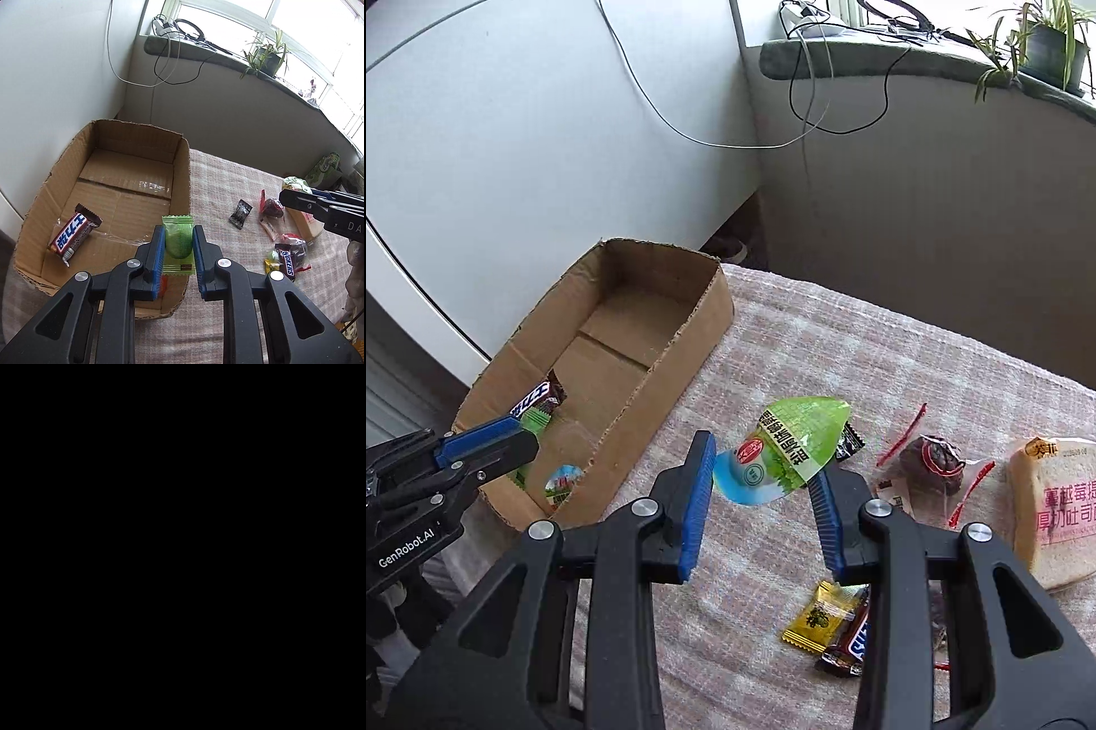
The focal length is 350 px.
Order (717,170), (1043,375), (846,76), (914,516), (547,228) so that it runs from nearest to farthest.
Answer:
(914,516)
(1043,375)
(547,228)
(846,76)
(717,170)

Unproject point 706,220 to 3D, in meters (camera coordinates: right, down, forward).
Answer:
(-0.047, -0.255, 0.578)

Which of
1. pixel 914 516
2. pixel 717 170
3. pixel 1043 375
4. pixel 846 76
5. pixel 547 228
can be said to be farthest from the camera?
pixel 717 170

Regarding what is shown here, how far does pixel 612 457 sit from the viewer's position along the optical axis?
0.218 m

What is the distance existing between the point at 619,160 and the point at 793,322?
315 millimetres

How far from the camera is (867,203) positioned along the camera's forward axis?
564mm

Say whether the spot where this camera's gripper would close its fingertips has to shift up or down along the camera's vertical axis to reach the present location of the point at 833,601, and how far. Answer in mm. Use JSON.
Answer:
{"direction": "down", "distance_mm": 113}

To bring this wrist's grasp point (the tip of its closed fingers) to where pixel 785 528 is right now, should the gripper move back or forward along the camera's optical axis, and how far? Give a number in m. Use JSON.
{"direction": "forward", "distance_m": 0.080}

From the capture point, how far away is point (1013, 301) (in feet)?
1.694

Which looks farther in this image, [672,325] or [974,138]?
[974,138]

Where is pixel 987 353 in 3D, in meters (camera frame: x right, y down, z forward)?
(0.218, -0.008, 0.237)

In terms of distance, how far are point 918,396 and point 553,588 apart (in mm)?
257

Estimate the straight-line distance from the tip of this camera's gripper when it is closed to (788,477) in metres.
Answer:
0.032

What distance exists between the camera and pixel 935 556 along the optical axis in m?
0.060

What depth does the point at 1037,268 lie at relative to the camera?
432 mm

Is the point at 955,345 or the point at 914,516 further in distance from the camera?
the point at 955,345

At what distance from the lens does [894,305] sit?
718 mm

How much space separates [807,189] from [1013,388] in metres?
0.551

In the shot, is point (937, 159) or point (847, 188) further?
point (847, 188)

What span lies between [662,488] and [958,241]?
0.657 m

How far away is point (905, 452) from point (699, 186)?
1.676 feet

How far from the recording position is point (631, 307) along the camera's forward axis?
0.349 m

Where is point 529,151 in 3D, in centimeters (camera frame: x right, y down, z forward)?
(-22.0, -22.4, 27.2)

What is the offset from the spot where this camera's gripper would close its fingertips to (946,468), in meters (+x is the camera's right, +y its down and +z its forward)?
(0.119, 0.031, 0.044)

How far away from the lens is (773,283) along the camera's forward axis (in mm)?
326

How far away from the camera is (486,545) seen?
236 millimetres

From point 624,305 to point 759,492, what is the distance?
299 mm
